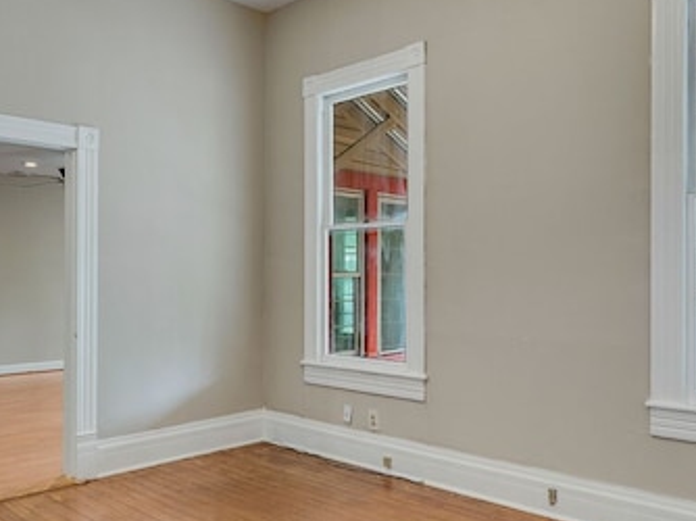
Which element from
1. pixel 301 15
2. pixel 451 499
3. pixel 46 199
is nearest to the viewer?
pixel 451 499

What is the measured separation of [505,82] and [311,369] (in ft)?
7.84

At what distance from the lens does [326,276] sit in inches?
191

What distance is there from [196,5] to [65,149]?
152 cm

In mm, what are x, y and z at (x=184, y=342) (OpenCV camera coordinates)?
(-1193, 597, 4676)

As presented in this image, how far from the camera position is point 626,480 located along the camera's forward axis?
3.31m

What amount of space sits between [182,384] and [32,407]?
2.90 m

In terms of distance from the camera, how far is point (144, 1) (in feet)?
14.6

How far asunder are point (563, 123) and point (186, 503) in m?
2.96

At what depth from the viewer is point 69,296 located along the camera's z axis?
4.09 metres

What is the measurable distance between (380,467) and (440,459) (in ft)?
1.60

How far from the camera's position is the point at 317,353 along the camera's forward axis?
4814mm

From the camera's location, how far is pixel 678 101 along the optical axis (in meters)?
3.21

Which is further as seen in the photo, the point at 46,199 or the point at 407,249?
the point at 46,199

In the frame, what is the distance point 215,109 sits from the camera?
194 inches

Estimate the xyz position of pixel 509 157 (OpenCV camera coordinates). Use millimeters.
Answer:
(903, -582, 3781)

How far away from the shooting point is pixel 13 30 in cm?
382

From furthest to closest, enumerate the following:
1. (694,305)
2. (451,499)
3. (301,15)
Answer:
(301,15)
(451,499)
(694,305)

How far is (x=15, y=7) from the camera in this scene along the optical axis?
383 centimetres

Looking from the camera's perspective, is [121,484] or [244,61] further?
[244,61]

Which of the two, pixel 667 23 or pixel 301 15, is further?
pixel 301 15

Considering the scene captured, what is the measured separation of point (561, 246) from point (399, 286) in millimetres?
1191

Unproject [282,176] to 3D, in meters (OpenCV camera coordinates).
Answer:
(-0.52, -0.66, 5.09)
